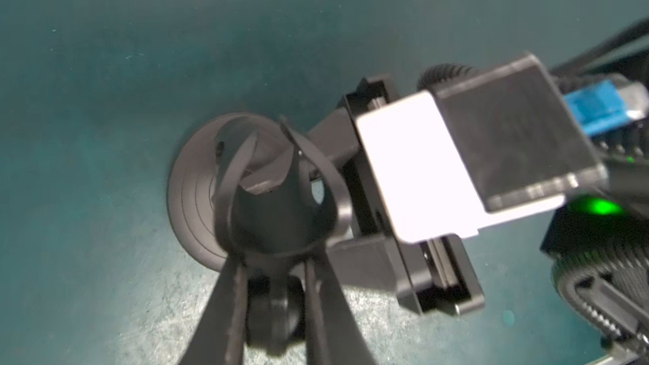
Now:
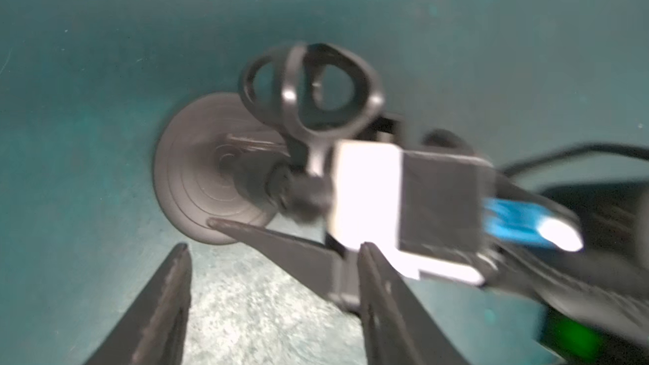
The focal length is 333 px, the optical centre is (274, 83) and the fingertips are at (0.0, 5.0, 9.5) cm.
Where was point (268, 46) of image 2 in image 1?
[264, 37]
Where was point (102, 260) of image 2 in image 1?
[106, 271]
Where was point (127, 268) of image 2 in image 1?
[133, 278]
